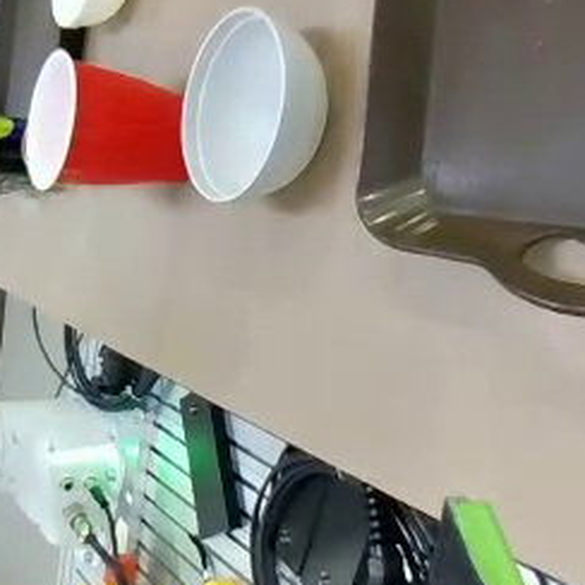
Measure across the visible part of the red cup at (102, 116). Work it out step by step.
True size ≈ 7.9 cm
Opposite edges: (100, 68), (106, 183)
Size in pixels = sqrt((106 - 100)^2 + (183 - 68)^2) = 115 px
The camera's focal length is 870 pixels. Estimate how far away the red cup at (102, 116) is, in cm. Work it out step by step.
Distance from the camera = focal length * true size / size in pixels = 870 * 7.9 / 115 = 59.8 cm
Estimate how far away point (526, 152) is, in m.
0.35
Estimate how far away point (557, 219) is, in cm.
33.7
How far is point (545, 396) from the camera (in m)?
0.34
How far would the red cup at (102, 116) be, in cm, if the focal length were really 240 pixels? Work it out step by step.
Distance from the camera = focal length * true size / size in pixels = 240 * 7.9 / 115 = 16.5 cm
